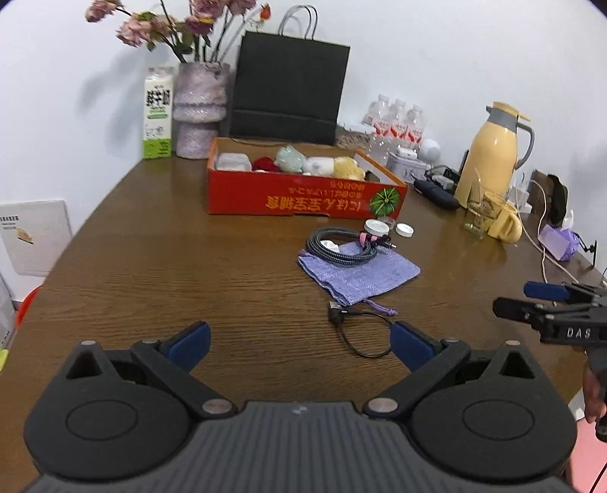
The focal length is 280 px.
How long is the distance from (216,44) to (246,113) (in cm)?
20.3

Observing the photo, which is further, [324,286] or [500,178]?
[500,178]

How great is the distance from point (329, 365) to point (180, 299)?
156 mm

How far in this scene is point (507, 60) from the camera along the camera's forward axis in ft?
2.144

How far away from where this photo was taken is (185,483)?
1.32 inches

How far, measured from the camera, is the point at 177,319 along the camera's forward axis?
0.239 metres

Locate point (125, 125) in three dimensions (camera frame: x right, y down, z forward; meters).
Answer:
(-0.496, -0.362, 0.623)

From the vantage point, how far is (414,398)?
0.199ft

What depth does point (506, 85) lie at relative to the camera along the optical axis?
71.9 centimetres

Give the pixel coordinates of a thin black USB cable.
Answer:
(358, 329)

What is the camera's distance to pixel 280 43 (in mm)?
512

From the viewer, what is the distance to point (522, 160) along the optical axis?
1.741ft

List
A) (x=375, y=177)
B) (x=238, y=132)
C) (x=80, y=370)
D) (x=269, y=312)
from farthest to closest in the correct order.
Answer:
(x=238, y=132) → (x=375, y=177) → (x=269, y=312) → (x=80, y=370)

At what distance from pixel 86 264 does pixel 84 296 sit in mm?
60

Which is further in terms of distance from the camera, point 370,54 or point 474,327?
point 370,54

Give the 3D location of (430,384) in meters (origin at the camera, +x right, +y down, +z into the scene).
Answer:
(0.035, 0.036, 0.066)

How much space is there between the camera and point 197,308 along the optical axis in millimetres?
255

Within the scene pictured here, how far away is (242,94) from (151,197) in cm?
32.4
